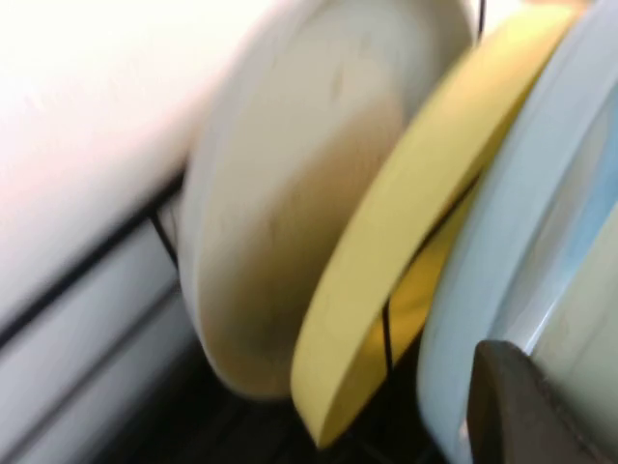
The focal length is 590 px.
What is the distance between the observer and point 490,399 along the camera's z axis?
0.101 m

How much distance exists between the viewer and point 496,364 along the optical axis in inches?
4.02

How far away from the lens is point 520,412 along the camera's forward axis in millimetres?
86

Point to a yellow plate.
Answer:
[406,243]

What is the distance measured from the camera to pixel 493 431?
97mm

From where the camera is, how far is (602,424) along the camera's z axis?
0.317 feet

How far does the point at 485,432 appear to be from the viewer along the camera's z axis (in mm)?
105

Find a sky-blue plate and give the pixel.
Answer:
(502, 262)

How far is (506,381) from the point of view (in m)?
0.096

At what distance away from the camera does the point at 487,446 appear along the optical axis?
0.103 metres
